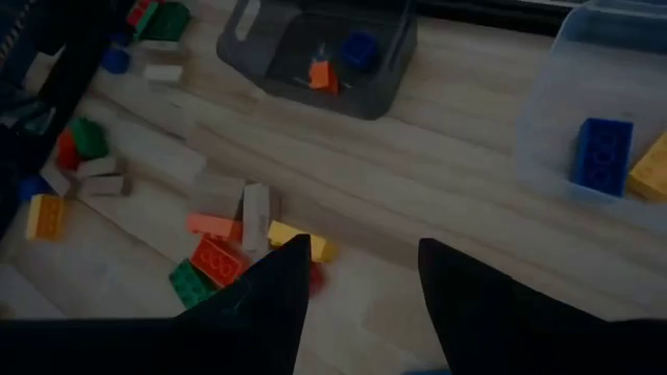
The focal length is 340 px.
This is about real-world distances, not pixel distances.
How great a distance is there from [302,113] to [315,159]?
65mm

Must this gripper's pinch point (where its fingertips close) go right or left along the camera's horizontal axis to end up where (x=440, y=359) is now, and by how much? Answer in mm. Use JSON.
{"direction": "right", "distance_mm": 82}

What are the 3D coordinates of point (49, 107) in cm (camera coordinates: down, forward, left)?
(-13.5, 54.9, 47.3)

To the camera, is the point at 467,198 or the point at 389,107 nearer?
the point at 467,198

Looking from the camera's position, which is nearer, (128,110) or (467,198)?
(467,198)

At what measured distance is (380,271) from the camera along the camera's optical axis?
336mm

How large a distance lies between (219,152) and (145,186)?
0.124m

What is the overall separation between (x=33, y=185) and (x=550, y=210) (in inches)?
27.24

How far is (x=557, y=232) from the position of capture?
0.295 metres

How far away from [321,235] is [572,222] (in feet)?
0.773

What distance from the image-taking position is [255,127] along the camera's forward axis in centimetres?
43.0

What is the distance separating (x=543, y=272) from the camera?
0.291m

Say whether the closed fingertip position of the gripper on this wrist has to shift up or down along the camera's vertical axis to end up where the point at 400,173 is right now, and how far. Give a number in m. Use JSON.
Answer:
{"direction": "up", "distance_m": 0.036}

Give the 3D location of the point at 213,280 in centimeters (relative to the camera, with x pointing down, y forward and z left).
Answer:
(10.5, 38.9, 14.3)

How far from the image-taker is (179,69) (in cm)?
48.2

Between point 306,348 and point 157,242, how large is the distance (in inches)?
9.52

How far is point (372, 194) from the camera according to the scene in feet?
1.178

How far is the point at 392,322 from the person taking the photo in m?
0.321

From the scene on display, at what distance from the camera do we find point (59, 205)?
0.500 meters

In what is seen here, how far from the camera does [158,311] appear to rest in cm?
40.8

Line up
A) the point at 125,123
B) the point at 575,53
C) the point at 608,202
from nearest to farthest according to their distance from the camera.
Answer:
the point at 608,202
the point at 575,53
the point at 125,123

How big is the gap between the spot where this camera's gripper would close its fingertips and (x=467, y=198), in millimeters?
247

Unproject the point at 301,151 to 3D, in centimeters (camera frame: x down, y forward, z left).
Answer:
(-4.5, 40.0, 4.2)

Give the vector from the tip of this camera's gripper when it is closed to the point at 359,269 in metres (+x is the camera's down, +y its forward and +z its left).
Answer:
(0.062, 0.234, -0.012)

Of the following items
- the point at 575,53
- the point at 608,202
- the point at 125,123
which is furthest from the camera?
the point at 125,123

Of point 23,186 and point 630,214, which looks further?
point 23,186

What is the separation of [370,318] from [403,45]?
0.889 ft
